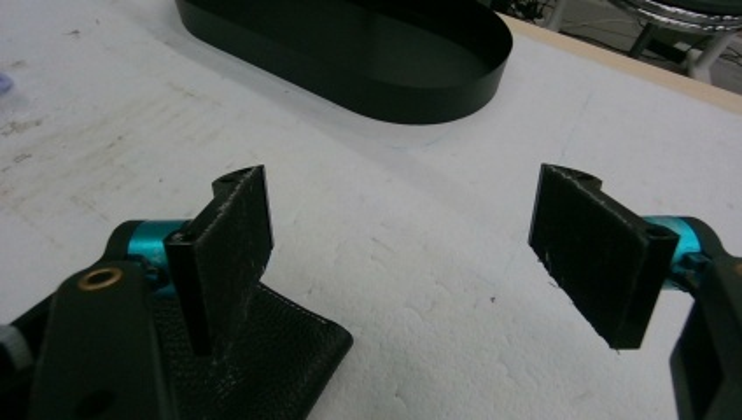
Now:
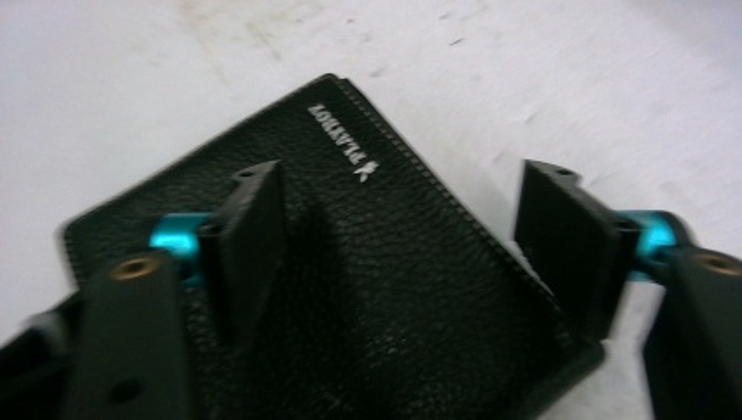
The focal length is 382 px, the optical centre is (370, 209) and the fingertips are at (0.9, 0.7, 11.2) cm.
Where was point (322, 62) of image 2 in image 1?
[144, 214]
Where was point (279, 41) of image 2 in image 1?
[104, 205]
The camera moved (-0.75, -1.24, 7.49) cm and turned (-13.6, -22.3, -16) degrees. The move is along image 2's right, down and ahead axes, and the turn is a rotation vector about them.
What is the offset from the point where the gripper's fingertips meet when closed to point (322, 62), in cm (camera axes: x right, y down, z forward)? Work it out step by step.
In image 1: (144, 214)
Lens distortion: small
Corrected for the turn = (144, 214) rotated by (13.6, 22.3, 16) degrees = (327, 89)
Disparity in y = 89 - 62 = 27 px
Pixels from centre = 89 - 209 = -120 px
Depth = (focal length * move down - pixels from centre * move ahead) / disparity = (382 * (-1.24) - (-120) * 7.49) / 27 = (-473.68 - (-898.8)) / 27 = 425.12 / 27 = 15.7 cm
Right of the camera = (x - centre x) * depth / focal length = (322 - 370) * 15.7 / 382 = -2.0 cm
Down from the camera = (y - centre y) * depth / focal length = (62 - 209) * 15.7 / 382 = -6.0 cm
From the fingertips = (right, down, depth) - fingertips = (-2.0, -6.0, 15.7) - (0.9, 0.7, 11.2) = (-2.9, -6.7, 4.5) cm
Between the fingers? no
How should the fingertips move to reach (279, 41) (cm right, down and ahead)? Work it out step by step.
In image 1: (104, 205)
Lens distortion: small
Corrected for the turn = (104, 205) rotated by (13.6, 22.3, 16) degrees = (298, 74)
Disparity in y = 74 - 41 = 33 px
Pixels from centre = 74 - 209 = -135 px
Depth = (focal length * move down - pixels from centre * move ahead) / disparity = (382 * (-1.24) - (-135) * 7.49) / 33 = (-473.68 - (-1011.15)) / 33 = 537.47 / 33 = 16.3 cm
Right of the camera = (x - centre x) * depth / focal length = (279 - 370) * 16.3 / 382 = -3.9 cm
Down from the camera = (y - centre y) * depth / focal length = (41 - 209) * 16.3 / 382 = -7.2 cm
From the fingertips = (right, down, depth) - fingertips = (-3.9, -7.2, 16.3) - (0.9, 0.7, 11.2) = (-4.8, -7.9, 5.1) cm
Between the fingers? no
